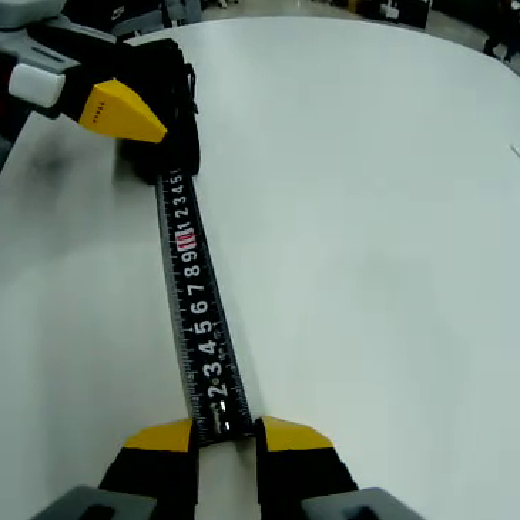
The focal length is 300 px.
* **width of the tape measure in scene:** 2.3cm.
